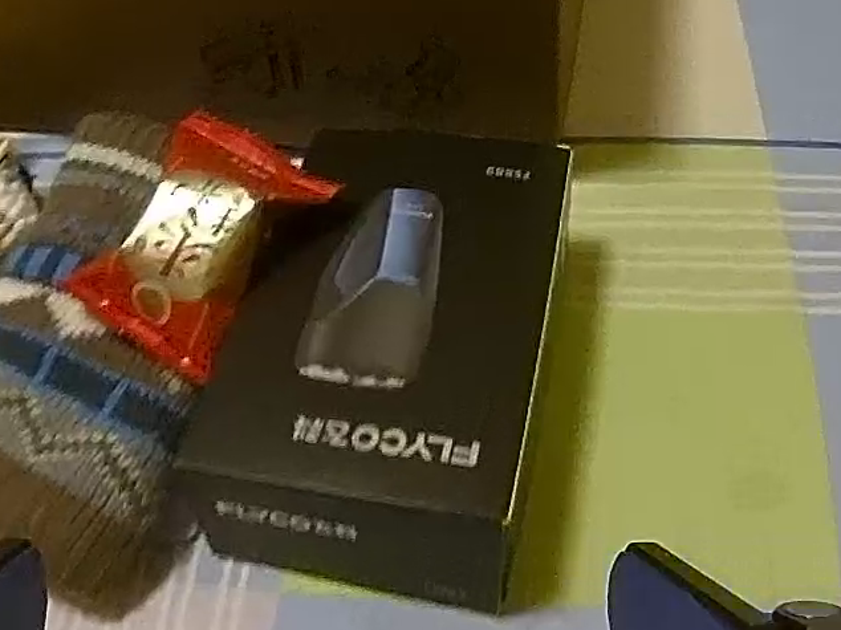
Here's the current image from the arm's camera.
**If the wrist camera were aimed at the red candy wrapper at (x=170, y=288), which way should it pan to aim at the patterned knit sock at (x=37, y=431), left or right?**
left

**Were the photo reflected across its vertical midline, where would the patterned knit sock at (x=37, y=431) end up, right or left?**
right

